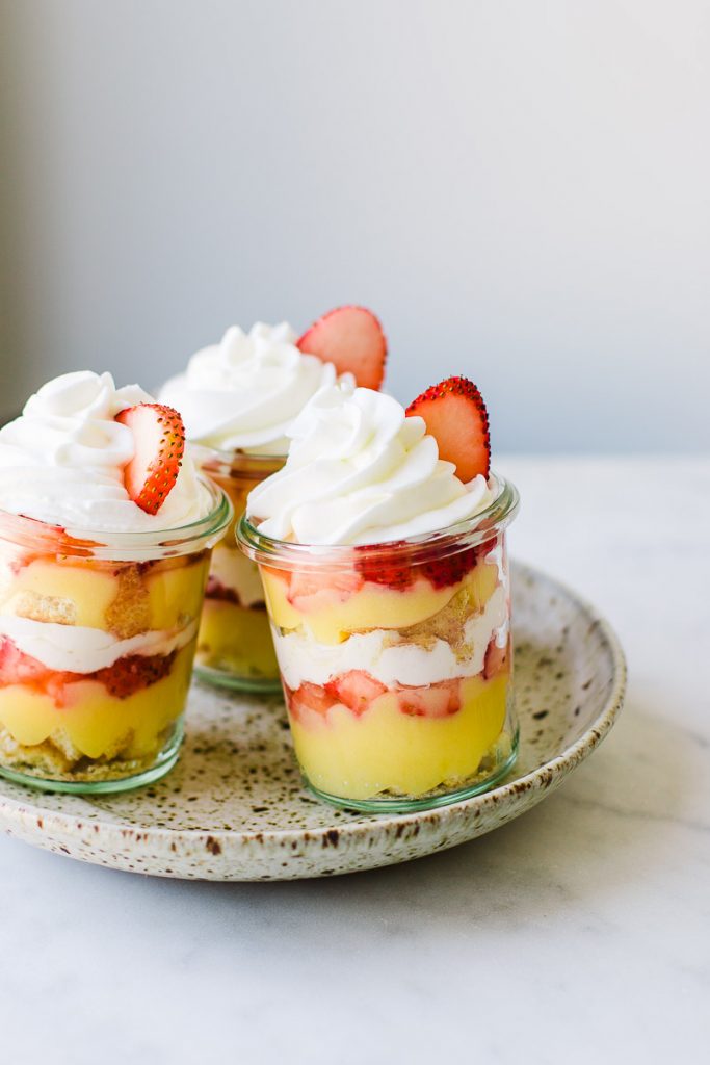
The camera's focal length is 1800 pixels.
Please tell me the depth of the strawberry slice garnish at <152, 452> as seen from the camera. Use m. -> About 0.561 meters
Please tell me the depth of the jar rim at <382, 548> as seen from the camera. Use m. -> About 0.540 meters
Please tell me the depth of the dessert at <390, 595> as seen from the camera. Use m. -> About 0.542 meters
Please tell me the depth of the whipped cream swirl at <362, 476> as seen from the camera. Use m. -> About 0.550 meters
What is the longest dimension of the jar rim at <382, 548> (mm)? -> About 82 millimeters
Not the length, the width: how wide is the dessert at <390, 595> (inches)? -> About 2.9 inches
